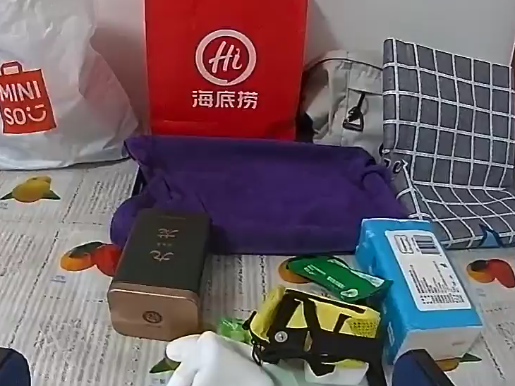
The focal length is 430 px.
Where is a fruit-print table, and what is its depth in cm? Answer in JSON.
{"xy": [93, 374], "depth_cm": 35.9}
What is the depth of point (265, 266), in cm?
48.2
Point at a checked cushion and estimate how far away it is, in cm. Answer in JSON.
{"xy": [453, 134], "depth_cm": 58.4}
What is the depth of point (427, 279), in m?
0.388
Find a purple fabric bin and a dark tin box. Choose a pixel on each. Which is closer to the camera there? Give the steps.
Purple fabric bin: pixel (262, 190), depth ≈ 59.1 cm
Dark tin box: pixel (160, 279), depth ≈ 37.4 cm
Compare the depths: 37.4 < 59.1
Closer to the camera: dark tin box
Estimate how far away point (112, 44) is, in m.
0.678
